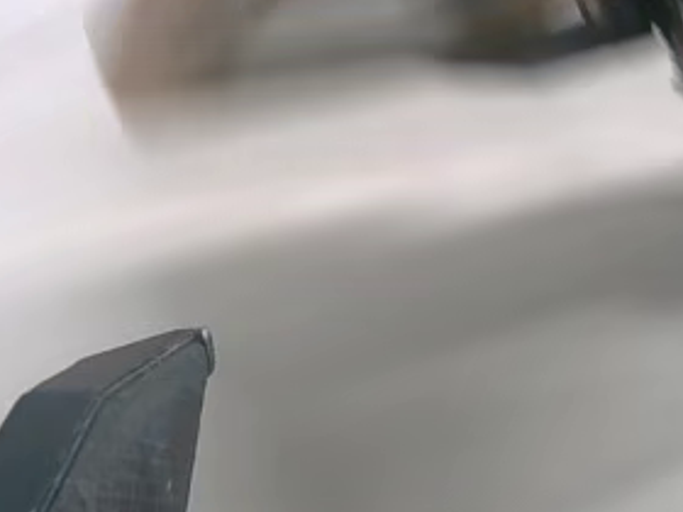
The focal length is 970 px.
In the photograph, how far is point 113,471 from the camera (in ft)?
0.248

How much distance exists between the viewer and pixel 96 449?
2.87 inches

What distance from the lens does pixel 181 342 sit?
9.6cm

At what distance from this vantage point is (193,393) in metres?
0.099

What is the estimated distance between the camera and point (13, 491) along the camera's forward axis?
6.7cm

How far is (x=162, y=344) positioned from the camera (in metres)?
0.093

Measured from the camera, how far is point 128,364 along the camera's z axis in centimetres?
8.6

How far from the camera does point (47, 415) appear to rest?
0.076 meters
